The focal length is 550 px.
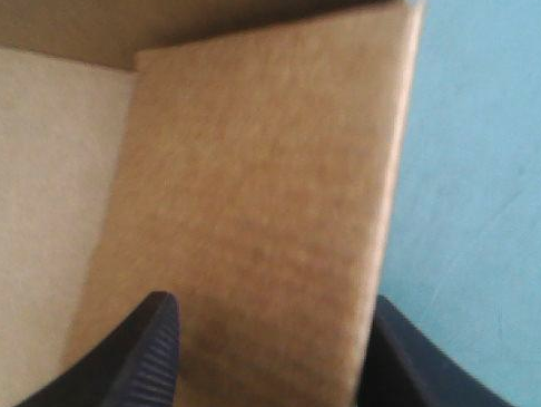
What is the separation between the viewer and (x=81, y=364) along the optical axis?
3.45 inches

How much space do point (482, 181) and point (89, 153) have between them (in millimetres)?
145

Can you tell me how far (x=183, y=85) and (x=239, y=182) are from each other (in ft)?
0.144

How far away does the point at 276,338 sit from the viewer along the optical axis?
114mm

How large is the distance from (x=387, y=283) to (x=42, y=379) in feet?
0.432

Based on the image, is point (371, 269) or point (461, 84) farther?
point (461, 84)

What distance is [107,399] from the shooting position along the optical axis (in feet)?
0.253

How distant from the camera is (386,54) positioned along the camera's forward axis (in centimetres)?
10.6

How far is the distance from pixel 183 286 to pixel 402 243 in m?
0.091

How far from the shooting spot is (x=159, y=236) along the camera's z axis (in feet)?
0.510

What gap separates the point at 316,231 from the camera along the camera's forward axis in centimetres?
11.1

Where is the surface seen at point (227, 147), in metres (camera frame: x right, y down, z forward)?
(-0.010, -0.014, 0.134)

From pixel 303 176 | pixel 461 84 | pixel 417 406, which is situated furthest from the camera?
pixel 461 84

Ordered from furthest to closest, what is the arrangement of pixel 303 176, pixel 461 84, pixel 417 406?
pixel 461 84, pixel 303 176, pixel 417 406

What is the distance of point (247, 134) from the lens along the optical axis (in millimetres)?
128

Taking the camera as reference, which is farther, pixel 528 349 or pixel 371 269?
pixel 528 349

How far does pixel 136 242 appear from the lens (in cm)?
16.9

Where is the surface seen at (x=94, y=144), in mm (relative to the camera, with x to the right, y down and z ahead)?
(-68, -23, 209)

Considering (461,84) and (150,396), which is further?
(461,84)

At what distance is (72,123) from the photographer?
0.689 feet

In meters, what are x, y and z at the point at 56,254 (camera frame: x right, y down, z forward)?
(-0.081, 0.019, 0.208)

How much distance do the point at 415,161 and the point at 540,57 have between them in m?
0.056

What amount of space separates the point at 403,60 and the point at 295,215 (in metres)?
0.037
